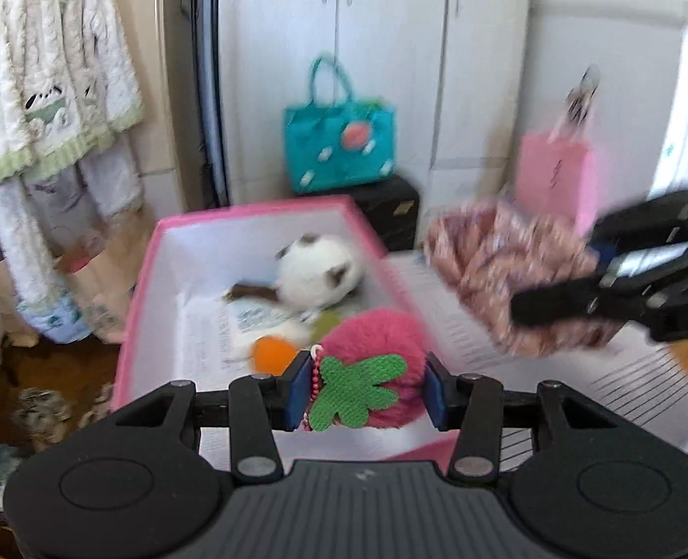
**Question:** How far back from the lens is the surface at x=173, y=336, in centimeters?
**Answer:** 35 centimeters.

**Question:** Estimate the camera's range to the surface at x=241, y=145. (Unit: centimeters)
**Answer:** 102 centimeters.

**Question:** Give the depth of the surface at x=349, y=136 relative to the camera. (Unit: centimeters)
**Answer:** 89 centimeters.

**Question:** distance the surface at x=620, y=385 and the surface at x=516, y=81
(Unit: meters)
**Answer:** 1.20 meters.

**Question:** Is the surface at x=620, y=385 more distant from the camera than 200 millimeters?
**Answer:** Yes.

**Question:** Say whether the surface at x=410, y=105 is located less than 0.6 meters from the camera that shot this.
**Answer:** No.

